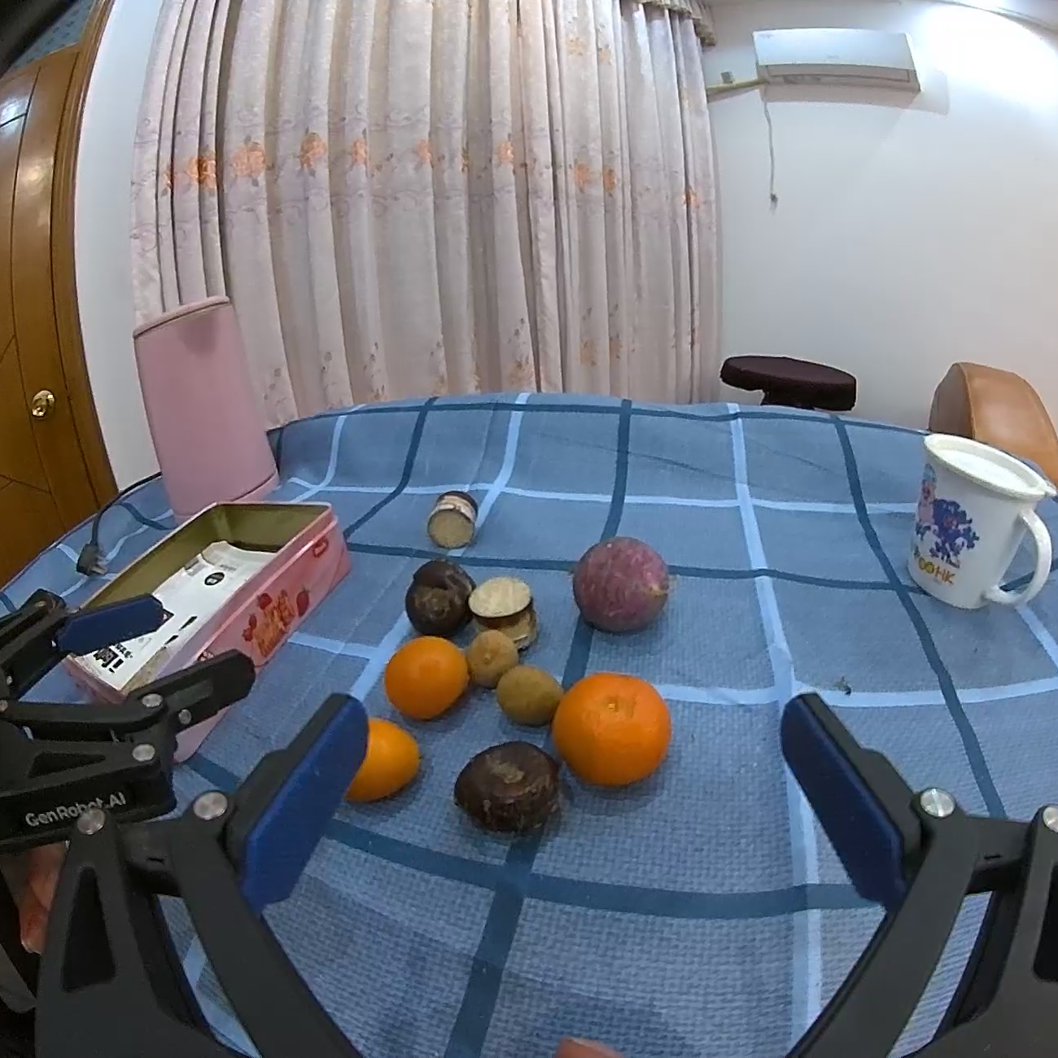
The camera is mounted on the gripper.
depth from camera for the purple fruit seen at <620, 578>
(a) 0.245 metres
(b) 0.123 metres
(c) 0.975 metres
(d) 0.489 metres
a

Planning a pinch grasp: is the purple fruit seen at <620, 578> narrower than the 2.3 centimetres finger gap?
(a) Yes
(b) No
b

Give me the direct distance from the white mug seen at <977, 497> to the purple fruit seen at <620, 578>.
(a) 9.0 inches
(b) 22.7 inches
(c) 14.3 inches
a

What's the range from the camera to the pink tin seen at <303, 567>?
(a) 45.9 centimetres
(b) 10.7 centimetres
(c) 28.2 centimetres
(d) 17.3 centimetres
c

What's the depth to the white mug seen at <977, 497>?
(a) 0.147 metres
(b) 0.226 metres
b

